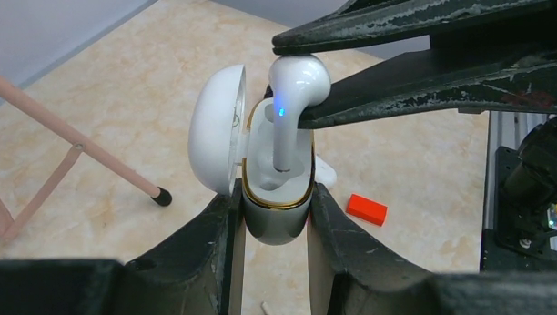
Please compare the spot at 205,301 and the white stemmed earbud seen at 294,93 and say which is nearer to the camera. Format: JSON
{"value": "spot at 205,301"}
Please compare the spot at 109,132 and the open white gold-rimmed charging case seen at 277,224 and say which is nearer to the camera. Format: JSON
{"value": "open white gold-rimmed charging case seen at 277,224"}
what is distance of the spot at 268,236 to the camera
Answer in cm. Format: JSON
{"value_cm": 12.7}
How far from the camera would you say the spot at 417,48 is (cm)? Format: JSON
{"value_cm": 78.5}
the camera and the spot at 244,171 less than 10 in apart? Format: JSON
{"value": true}
